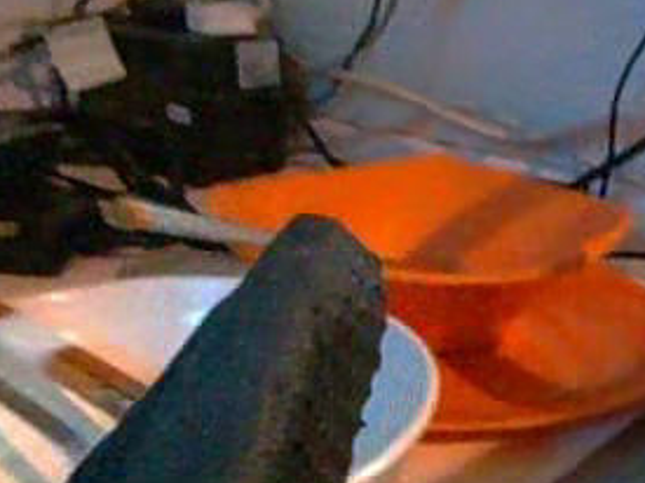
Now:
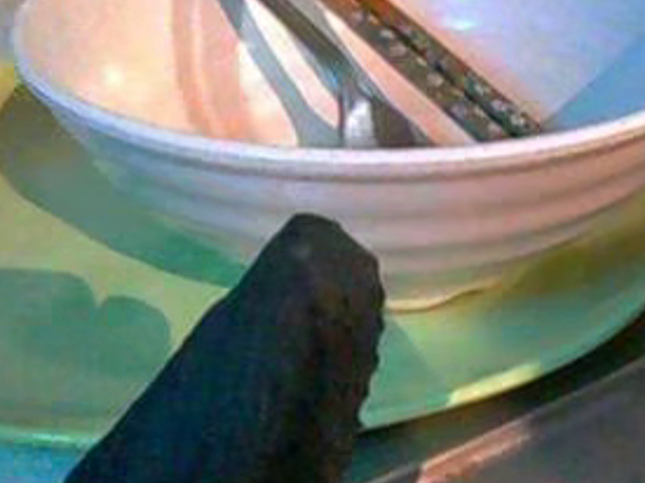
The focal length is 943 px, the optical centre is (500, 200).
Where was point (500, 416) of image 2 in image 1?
out of view
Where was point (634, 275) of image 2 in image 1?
out of view
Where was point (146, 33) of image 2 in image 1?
out of view
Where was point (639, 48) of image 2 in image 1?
hidden
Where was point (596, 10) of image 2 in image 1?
hidden
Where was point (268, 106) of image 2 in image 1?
out of view
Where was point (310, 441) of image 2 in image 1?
on the gripper
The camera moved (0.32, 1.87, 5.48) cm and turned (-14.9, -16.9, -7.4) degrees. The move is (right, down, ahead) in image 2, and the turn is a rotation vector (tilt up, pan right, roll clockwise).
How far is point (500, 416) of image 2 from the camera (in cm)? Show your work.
In image 1: out of view, so can't triangulate
Estimated depth ~ 19.3 cm
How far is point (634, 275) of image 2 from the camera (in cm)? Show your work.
In image 1: out of view, so can't triangulate
Estimated depth ~ 21.5 cm
